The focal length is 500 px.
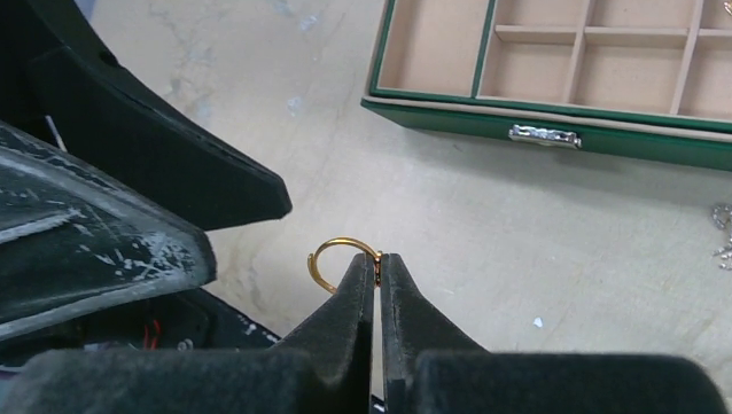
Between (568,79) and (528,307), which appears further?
(528,307)

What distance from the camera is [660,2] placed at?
0.24 meters

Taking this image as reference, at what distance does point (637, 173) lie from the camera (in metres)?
0.28

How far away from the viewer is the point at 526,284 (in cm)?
30.5

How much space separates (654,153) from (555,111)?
5.6 centimetres

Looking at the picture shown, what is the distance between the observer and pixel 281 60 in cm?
42.6

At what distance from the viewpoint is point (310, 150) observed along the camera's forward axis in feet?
1.32

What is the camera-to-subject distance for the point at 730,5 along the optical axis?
0.731 feet

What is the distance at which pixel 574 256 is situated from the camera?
29.1 cm

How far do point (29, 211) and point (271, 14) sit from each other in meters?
0.36

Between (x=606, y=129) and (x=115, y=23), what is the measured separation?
1.764 ft

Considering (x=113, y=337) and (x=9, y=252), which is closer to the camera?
(x=9, y=252)

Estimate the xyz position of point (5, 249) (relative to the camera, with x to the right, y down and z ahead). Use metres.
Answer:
(-0.090, 0.011, 0.126)

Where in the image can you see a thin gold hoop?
[337, 242]

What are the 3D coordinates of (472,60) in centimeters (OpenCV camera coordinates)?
(6.1, -8.4, 28.6)

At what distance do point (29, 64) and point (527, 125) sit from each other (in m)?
0.21

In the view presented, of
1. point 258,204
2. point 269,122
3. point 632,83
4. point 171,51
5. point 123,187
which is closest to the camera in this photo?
point 123,187

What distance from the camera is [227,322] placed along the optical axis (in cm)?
42.7
